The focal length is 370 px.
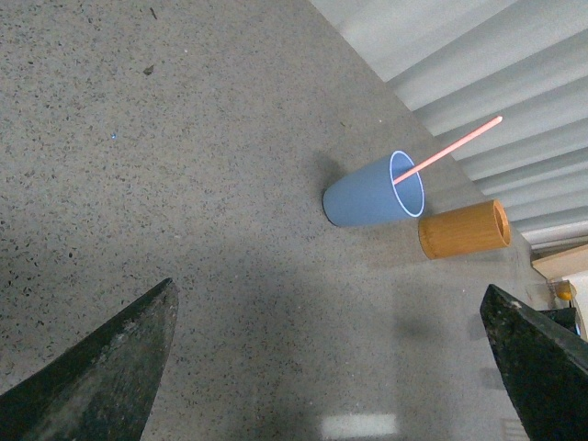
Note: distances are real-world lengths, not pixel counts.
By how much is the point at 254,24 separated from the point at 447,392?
592 mm

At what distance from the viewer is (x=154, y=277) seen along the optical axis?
272 mm

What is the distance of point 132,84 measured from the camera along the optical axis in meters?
0.296

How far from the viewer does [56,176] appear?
23.9 centimetres

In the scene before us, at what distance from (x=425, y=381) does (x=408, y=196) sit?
0.282m

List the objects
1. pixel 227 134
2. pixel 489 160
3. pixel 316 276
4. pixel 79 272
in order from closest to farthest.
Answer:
pixel 79 272, pixel 227 134, pixel 316 276, pixel 489 160

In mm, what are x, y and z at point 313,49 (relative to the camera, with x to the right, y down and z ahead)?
(30, -254, 526)

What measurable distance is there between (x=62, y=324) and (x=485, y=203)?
58.3 cm

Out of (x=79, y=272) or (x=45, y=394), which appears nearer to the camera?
(x=45, y=394)

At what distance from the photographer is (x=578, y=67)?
0.613 meters

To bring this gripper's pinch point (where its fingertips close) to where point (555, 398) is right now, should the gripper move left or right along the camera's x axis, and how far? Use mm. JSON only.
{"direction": "right", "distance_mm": 44}

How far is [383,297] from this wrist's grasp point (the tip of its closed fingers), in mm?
424

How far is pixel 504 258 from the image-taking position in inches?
38.63

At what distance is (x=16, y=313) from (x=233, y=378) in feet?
0.528

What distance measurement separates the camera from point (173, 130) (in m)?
0.315

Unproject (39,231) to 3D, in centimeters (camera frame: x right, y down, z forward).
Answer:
(-15.7, 0.4, 22.4)

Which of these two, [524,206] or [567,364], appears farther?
[524,206]

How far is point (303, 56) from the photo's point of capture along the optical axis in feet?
1.640

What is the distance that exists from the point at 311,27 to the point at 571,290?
1.150 m

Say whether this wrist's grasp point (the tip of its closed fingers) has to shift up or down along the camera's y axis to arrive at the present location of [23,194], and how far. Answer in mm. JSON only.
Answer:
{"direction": "up", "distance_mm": 38}

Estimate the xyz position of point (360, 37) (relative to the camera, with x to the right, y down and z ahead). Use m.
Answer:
(0.111, -0.312, 0.603)

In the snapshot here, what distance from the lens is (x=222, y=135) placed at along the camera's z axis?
35.7cm

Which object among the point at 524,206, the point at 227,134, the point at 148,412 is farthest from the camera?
the point at 524,206

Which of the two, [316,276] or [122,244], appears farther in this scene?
[316,276]

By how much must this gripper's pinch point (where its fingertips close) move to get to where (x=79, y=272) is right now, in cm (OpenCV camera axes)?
(-14.8, 1.2, 13.3)

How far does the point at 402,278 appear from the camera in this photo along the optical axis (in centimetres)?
55.4

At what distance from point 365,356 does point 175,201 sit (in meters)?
0.290
